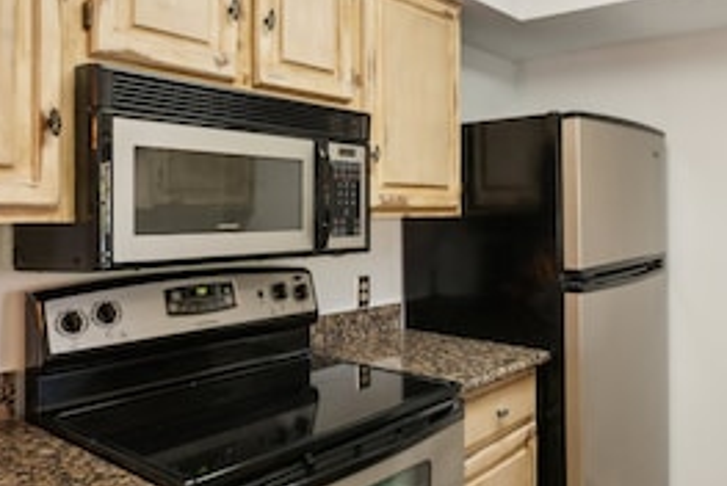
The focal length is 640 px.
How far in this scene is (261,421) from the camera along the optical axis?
1.50 m

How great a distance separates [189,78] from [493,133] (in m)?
1.09

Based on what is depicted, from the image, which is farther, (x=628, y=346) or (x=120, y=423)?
(x=628, y=346)

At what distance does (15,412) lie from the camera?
64.0 inches

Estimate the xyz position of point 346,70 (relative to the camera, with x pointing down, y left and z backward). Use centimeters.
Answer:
(-51, 2, -190)

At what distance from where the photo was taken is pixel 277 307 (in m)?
1.96

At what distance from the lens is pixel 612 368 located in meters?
2.19

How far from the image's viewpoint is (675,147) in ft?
8.52

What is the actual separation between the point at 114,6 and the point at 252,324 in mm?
893

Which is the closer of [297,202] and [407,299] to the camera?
[297,202]

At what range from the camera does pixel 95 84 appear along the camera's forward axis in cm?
135

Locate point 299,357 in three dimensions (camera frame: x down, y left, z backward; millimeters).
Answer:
(344, 164, -2028)

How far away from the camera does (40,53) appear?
1.37 metres

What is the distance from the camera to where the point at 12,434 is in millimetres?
1524

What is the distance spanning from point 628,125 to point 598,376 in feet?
3.02

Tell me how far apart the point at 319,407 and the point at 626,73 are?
210cm

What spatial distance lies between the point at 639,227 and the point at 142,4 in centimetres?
183

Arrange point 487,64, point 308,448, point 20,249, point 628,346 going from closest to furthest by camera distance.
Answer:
point 308,448 < point 20,249 < point 628,346 < point 487,64

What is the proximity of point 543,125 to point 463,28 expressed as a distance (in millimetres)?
778

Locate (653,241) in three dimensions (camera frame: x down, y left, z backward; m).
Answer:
(-0.01, -1.21, -2.45)

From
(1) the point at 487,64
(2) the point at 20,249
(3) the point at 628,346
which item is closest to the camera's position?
(2) the point at 20,249

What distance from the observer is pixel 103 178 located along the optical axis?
53.0 inches

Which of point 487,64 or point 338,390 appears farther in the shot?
point 487,64
